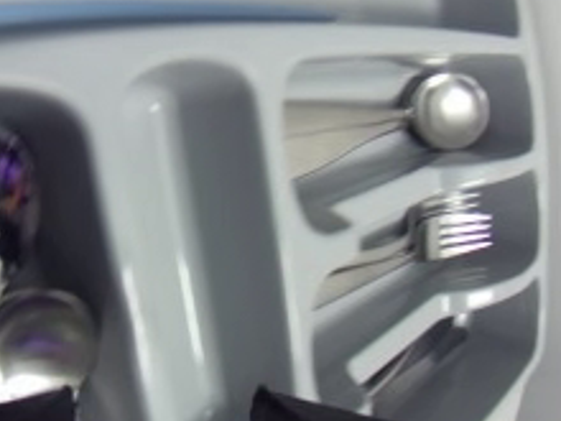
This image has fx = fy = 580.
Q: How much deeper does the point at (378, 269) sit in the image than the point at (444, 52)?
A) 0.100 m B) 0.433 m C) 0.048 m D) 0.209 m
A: C)
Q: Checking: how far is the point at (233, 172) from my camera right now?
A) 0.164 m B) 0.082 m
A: A)
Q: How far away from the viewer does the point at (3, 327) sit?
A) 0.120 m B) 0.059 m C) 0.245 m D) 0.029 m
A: A)
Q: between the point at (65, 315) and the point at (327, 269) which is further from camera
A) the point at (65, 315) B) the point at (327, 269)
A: B)
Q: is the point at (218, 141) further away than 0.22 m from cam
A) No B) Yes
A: A)
